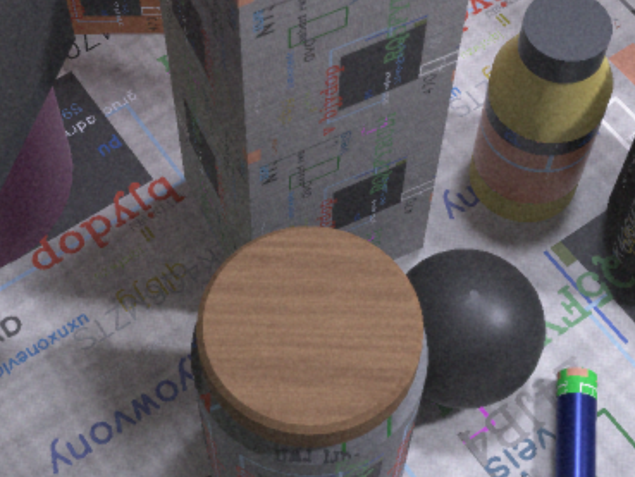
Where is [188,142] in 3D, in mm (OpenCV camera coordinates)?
(-48, -36, 488)

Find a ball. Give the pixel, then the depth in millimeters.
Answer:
(477, 328), 443 millimeters

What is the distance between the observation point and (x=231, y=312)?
1.246 feet

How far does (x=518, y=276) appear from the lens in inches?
18.09

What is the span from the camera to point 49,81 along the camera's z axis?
0.377 m

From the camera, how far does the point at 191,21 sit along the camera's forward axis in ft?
1.295

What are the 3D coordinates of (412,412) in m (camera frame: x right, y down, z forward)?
(0.028, 0.051, 0.390)

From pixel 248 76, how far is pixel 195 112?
0.301ft

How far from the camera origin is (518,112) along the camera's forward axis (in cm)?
46.5

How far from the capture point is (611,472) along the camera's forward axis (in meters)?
0.477

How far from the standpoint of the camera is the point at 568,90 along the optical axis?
1.491 feet

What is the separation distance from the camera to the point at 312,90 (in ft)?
1.256

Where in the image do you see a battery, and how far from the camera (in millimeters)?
(575,439), 468 millimeters

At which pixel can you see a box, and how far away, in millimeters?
(310, 7), 348 millimeters
